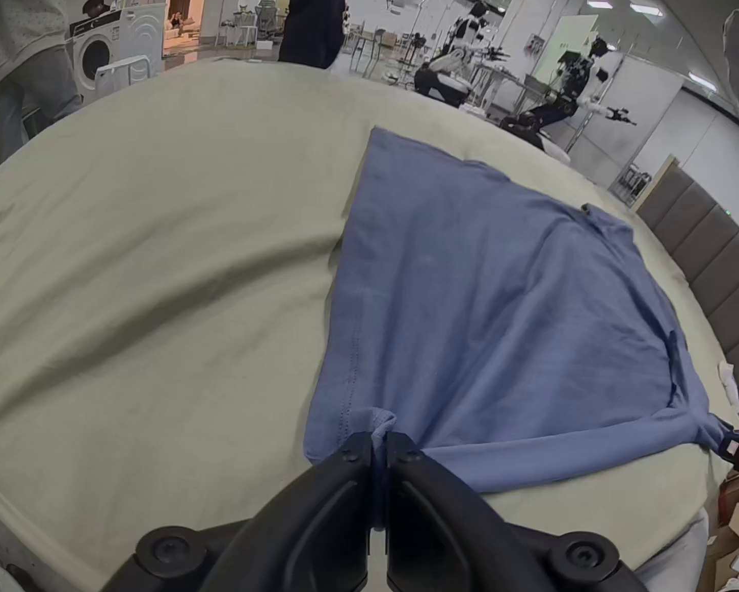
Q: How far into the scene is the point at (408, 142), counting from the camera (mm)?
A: 384 mm
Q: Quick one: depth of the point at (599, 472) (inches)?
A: 5.5 in
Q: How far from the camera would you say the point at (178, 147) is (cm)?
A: 26.1 cm
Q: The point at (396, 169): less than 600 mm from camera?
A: Yes
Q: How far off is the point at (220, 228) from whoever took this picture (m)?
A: 0.194 m
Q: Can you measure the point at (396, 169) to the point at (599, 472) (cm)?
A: 35.4 cm
